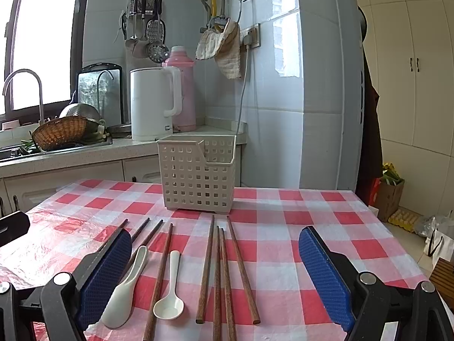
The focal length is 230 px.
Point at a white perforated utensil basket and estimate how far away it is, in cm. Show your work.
Pixel: (196, 165)
Opposite edges: (161, 173), (234, 174)
Span in the image = sqrt((234 - 161)**2 + (174 - 173)**2) = 73 px
True span ~ 14.8 cm
Distance = focal length * true span / span in the image = 230 * 14.8 / 73 = 46.6 cm
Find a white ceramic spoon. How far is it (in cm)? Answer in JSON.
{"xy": [118, 309], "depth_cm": 21.3}
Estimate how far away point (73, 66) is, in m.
1.08
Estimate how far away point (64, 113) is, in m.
0.78
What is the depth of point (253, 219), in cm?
44.2
